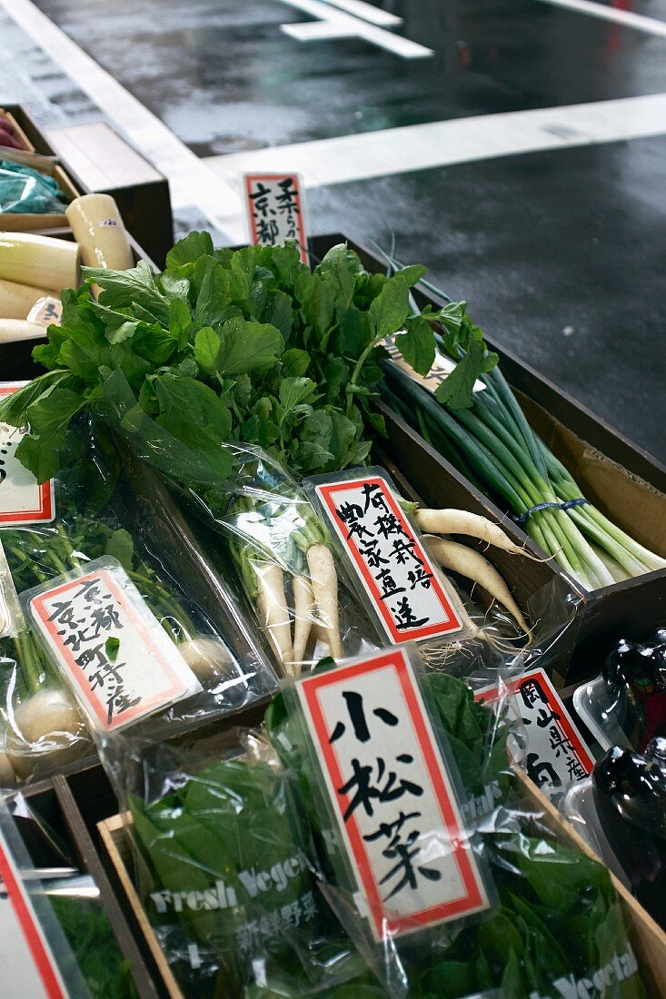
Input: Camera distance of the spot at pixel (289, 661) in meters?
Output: ~1.22 m
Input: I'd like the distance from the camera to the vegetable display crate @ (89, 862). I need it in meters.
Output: ~1.01 m
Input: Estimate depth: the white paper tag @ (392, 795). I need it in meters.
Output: ~0.99 m
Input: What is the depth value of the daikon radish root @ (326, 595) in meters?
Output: ~1.25 m
